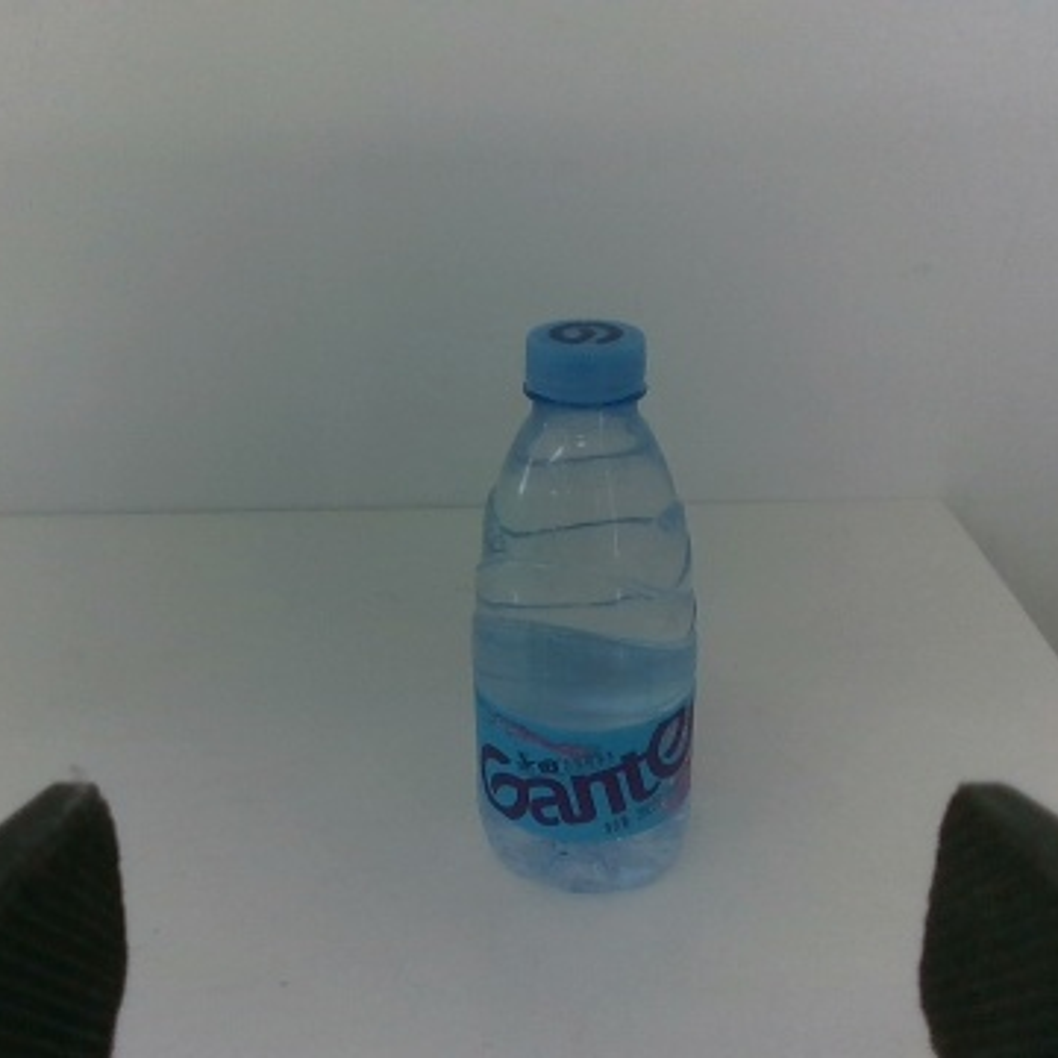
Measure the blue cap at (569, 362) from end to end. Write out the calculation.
Real size ≈ 3.0 cm
Edges: (527, 362), (645, 362)
Size in pixels = 645 - 527 = 118 px
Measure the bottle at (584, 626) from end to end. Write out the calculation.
Real size ≈ 16.3 cm
Edges: (584, 321), (584, 889)
Size in pixels = 889 - 321 = 568 px
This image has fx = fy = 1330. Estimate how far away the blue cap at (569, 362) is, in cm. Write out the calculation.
Depth = focal length × real size / size in pixels = 1330 × 3.0 / 118 = 33.8 cm
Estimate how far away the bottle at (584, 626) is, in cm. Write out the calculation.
Depth = focal length × real size / size in pixels = 1330 × 16.3 / 568 = 38.2 cm
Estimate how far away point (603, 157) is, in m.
0.586
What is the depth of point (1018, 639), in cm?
53.0
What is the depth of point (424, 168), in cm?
59.0
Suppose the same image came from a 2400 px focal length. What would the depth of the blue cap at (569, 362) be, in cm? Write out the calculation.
Depth = focal length × real size / size in pixels = 2400 × 3.0 / 118 = 61.0 cm
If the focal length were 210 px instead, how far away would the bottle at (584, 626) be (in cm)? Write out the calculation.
Depth = focal length × real size / size in pixels = 210 × 16.3 / 568 = 6.0 cm
